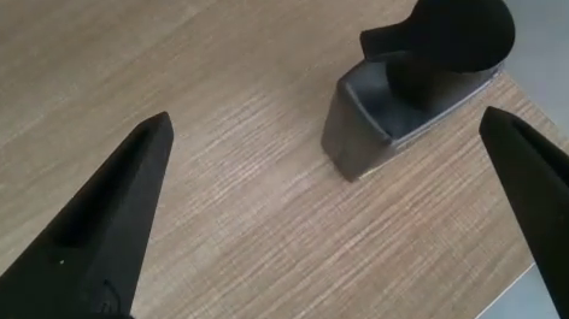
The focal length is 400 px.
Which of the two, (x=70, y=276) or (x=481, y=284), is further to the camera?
(x=481, y=284)

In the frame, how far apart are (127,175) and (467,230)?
0.222 metres

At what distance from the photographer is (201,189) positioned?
0.254 m

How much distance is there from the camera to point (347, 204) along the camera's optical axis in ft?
0.827

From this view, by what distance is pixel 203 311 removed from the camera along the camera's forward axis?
23.9cm

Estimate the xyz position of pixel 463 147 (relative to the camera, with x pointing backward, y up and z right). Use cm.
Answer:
(-26.0, 0.8, 12.1)

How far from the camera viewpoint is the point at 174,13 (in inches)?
11.06

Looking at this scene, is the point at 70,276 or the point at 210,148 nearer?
the point at 70,276

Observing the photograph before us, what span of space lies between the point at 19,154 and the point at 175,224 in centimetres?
11.4

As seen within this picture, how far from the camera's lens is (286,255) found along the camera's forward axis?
0.805ft

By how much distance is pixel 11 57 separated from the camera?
0.273m

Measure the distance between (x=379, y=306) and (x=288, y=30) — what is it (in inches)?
7.64

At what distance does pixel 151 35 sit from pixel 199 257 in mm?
158

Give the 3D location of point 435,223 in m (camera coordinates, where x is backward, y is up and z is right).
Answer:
(-0.250, -0.041, 0.097)

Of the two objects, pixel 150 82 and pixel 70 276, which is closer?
pixel 70 276

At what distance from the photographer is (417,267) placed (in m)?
0.244

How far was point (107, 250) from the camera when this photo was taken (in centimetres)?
8.0

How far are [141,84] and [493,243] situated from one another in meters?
0.255

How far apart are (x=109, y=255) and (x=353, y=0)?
0.854ft

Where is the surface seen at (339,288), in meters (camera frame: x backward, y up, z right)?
(-0.242, -0.079, 0.034)

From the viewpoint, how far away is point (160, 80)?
0.886 ft
